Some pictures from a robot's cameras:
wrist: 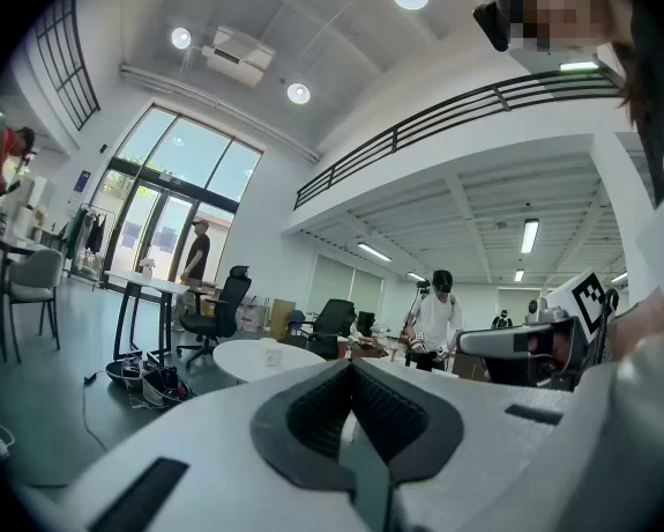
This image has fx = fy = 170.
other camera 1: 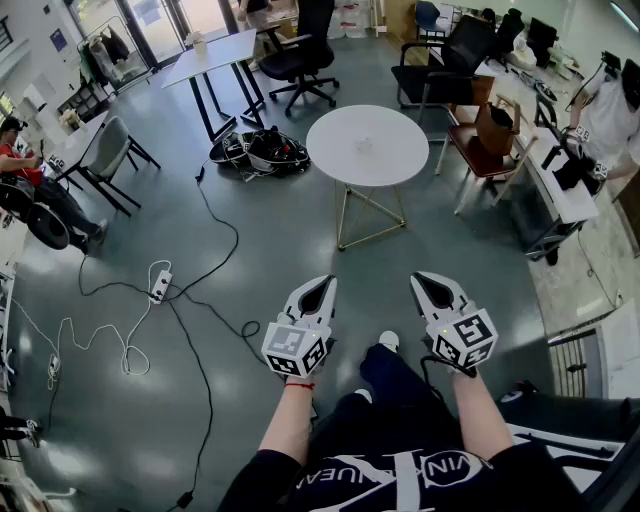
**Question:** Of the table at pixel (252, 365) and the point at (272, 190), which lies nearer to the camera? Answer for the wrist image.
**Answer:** the table at pixel (252, 365)

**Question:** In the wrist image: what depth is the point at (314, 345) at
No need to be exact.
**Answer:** 1.6 metres

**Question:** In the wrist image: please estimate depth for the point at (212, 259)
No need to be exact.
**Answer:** 3.8 metres

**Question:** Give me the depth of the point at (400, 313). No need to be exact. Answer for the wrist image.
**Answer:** 5.7 metres

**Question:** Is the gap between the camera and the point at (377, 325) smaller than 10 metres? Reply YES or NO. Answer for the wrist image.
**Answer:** YES

